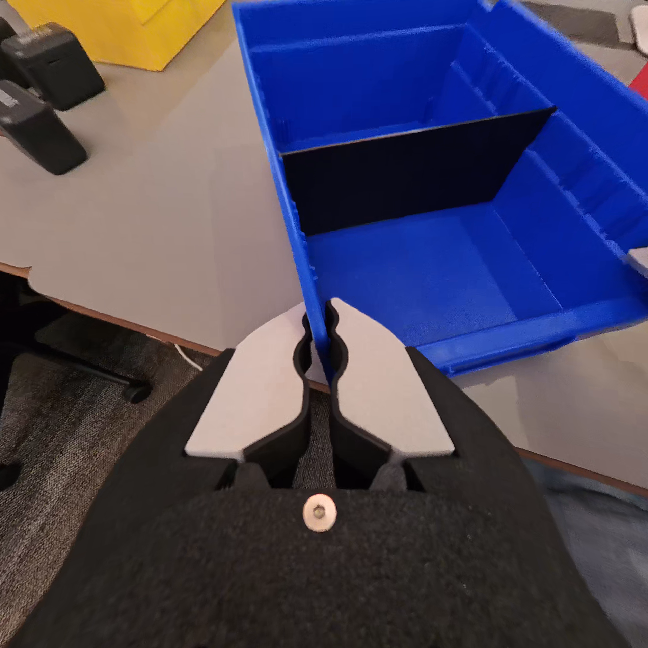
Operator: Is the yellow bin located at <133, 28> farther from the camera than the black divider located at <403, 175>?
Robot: Yes
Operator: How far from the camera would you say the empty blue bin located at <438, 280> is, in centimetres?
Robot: 22.1cm from the camera.
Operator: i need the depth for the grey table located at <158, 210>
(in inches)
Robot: I'd estimate 10.2in.
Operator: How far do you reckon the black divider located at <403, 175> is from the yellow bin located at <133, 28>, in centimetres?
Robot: roughly 44.3cm
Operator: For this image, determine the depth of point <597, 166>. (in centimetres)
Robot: Roughly 17.4cm from the viewpoint.
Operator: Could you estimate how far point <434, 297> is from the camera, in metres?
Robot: Around 0.215m.
